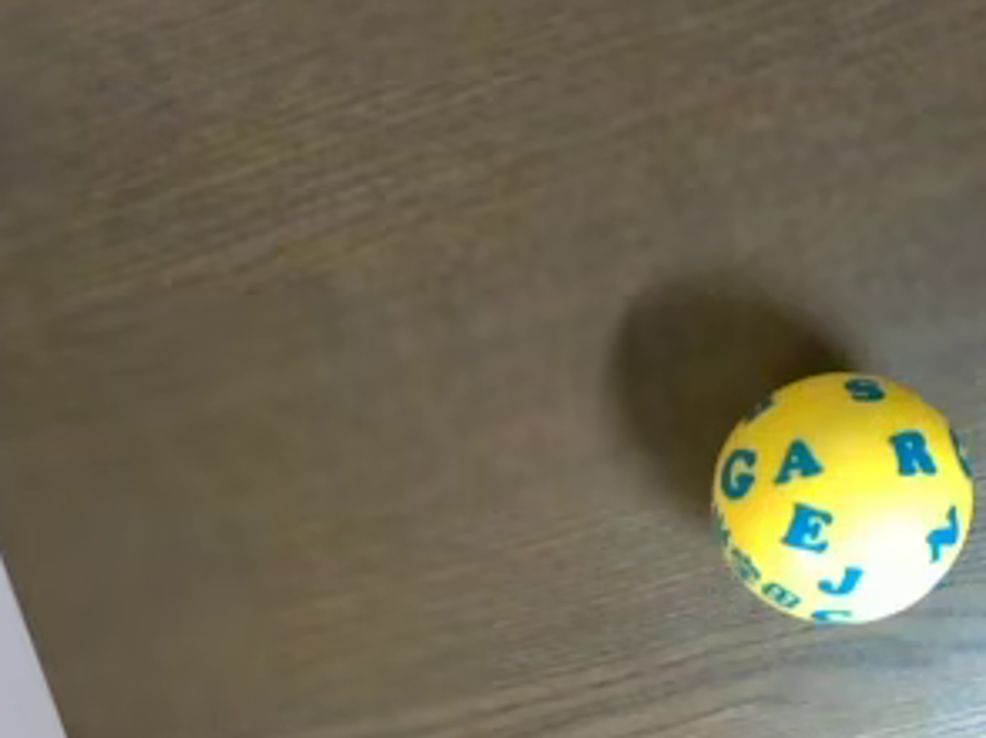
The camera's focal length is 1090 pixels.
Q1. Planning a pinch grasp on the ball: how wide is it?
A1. That'd be about 62 mm.

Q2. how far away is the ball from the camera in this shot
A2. 261 mm or so.

